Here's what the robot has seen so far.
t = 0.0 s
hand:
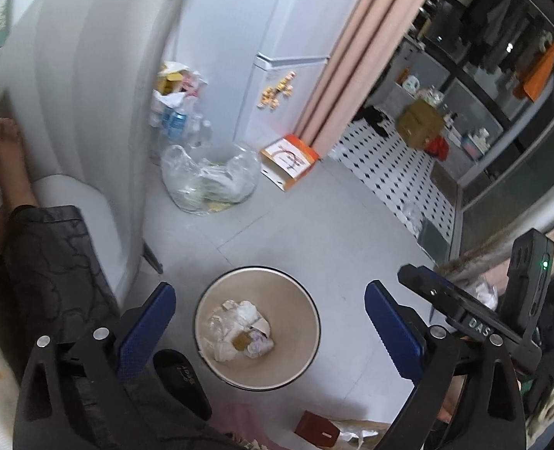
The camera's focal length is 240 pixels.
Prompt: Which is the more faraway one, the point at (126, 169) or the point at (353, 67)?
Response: The point at (353, 67).

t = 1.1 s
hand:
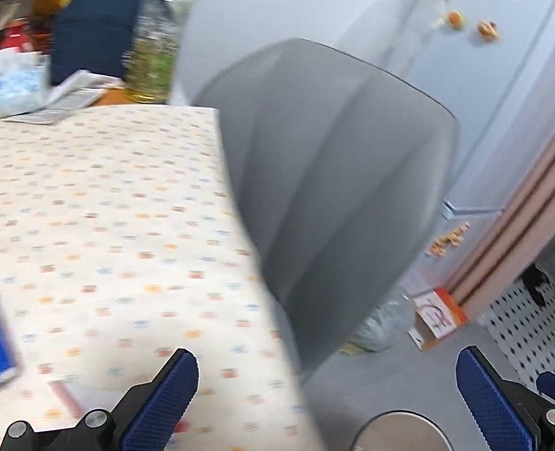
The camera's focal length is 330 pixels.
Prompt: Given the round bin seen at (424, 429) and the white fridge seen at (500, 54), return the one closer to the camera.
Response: The round bin.

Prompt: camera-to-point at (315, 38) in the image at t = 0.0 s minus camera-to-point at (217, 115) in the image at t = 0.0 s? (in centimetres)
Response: Approx. -23.3 cm.

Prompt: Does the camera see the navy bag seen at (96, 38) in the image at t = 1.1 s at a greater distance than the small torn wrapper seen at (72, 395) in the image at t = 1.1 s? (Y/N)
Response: Y.

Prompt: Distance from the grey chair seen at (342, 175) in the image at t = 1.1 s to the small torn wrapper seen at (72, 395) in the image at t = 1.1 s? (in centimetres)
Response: Approx. 46.8 cm.

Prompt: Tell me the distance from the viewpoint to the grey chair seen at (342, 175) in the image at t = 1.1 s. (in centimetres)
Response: Approx. 51.5 cm.

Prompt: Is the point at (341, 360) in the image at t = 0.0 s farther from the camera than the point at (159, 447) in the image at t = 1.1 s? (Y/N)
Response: Y.

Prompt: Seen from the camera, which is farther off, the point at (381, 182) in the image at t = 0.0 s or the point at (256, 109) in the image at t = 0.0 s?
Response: The point at (381, 182) in the image at t = 0.0 s.

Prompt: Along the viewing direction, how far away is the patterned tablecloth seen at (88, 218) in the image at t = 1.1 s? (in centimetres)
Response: Approx. 27.0 cm.

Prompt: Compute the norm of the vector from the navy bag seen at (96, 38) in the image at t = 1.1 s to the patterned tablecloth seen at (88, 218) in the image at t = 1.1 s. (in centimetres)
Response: Approx. 39.9 cm.

